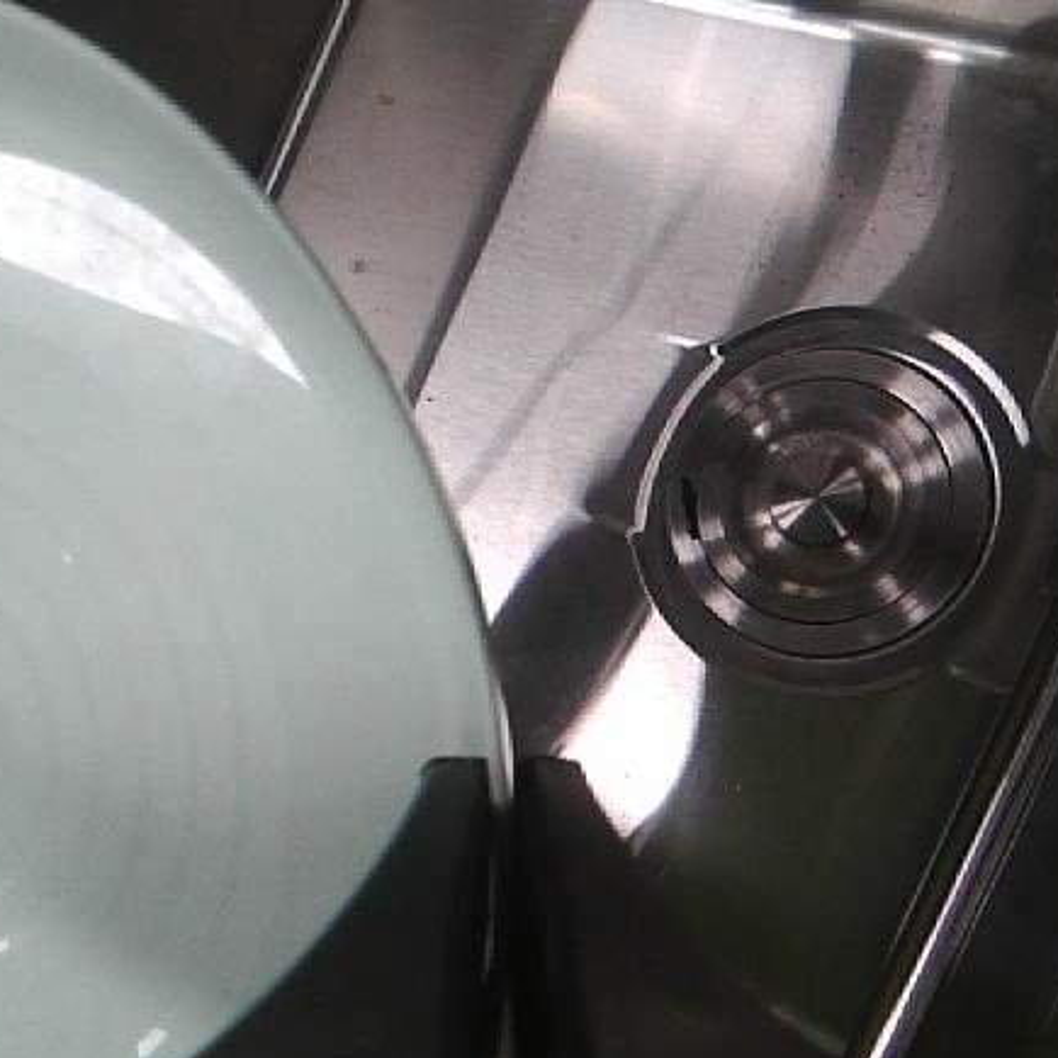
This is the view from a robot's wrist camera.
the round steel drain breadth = 0.115 metres
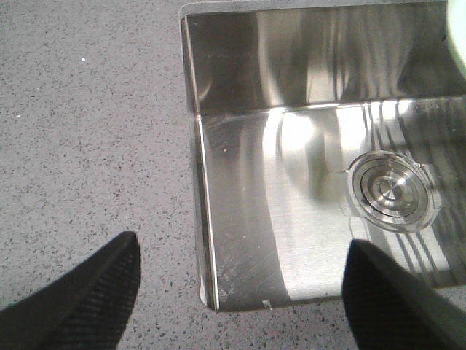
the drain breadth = 0.118 metres
